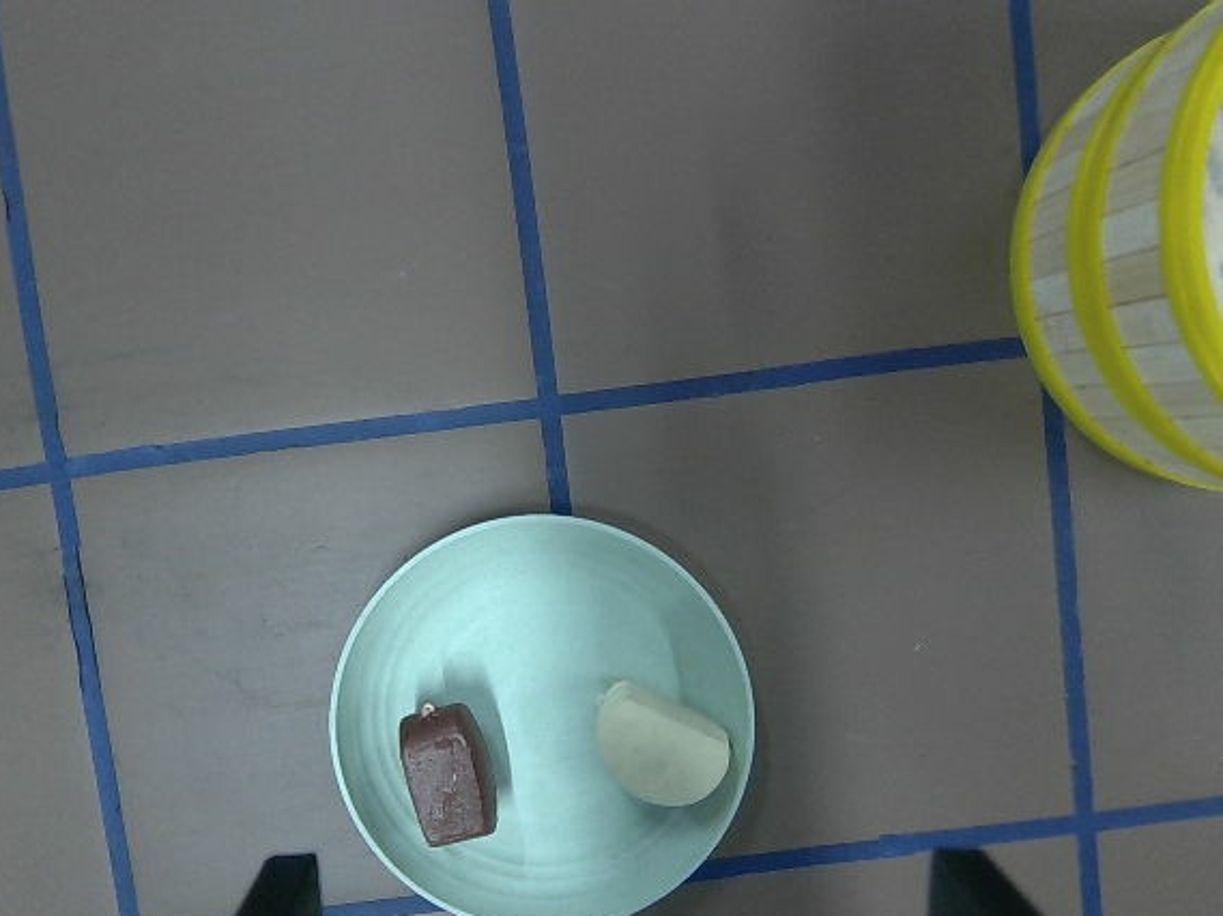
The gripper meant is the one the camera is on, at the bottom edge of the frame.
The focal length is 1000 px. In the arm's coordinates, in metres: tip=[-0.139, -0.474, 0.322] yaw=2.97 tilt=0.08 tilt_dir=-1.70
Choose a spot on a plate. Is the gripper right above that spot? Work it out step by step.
Plate: at (519, 618)
Spot straight below the gripper: (575, 615)
Offset right in the image ~ -0.027 m
Offset up in the image ~ -0.001 m
Image right, in the arm's axes = (cos(yaw), sin(yaw)) = (cos(2.97), sin(2.97)) = (-0.985, 0.171)
Image up, in the arm's axes = (-sin(yaw), cos(yaw)) = (-0.171, -0.985)
Move = offset right * image right + offset up * image up = -0.027 * (-0.985, 0.171) + (-0.001) * (-0.171, -0.985) = (0.027, -0.004) m
New position = tip + move = (-0.139, -0.474) + (0.027, -0.004) = (-0.112, -0.478) m
Distance to move = sqrt(0.027**2 + (-0.004)**2) = 0.027 m
Lined up (within 0.02 m)? 0.027 >= 0.02, so no
